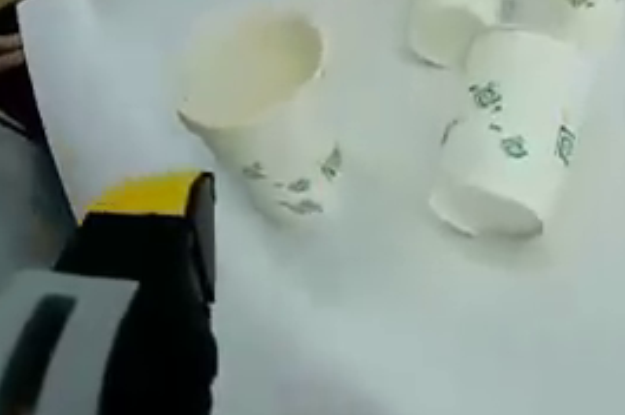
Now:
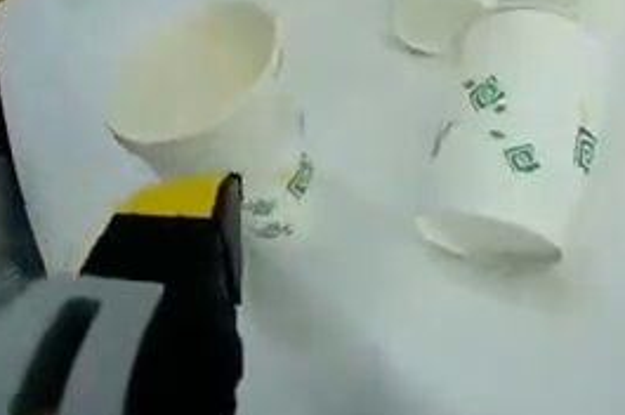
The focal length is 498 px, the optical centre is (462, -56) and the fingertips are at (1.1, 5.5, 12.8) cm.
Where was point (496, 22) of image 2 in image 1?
[496, 39]
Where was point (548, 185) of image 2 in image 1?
[534, 172]
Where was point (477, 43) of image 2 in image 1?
[480, 56]
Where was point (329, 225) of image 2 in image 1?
[354, 202]
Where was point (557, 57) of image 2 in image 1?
[547, 70]
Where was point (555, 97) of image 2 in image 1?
[544, 102]
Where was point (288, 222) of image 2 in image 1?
[319, 201]
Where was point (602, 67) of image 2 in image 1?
[586, 79]
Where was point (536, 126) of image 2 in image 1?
[527, 125]
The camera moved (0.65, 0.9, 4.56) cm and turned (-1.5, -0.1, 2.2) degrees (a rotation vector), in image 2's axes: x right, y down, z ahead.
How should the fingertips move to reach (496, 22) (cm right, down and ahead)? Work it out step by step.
Match in image 1: (496, 39)
Lens distortion: small
With the camera's turn undone = (496, 39) rotated by (1.5, 0.1, -2.2) degrees = (500, 24)
Parallax in x = 500 - 496 = 4 px, too small to triangulate
Depth by eye ≈ 18.8 cm
Right of the camera = (x - centre x) · depth / focal length = (496 - 462) · 18.8 / 498 = 1.3 cm
Down from the camera = (y - centre y) · depth / focal length = (22 - (-56)) · 18.8 / 498 = 2.9 cm
From the fingertips = (right, down, depth) - fingertips = (1.3, 2.9, 18.8) - (1.1, 5.5, 12.8) = (0.2, -2.6, 6.0) cm
Between the fingers? no
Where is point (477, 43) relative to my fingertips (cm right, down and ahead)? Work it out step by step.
Match in image 1: (480, 56)
Lens distortion: small
With the camera's turn undone = (480, 56) rotated by (1.5, 0.1, -2.2) degrees = (485, 42)
Parallax in x = 485 - 477 = 8 px, too small to triangulate
Depth by eye ≈ 18.4 cm
Right of the camera = (x - centre x) · depth / focal length = (477 - 462) · 18.4 / 498 = 0.6 cm
Down from the camera = (y - centre y) · depth / focal length = (43 - (-56)) · 18.4 / 498 = 3.7 cm
From the fingertips = (right, down, depth) - fingertips = (0.6, 3.7, 18.4) - (1.1, 5.5, 12.8) = (-0.5, -1.8, 5.6) cm
Between the fingers? no
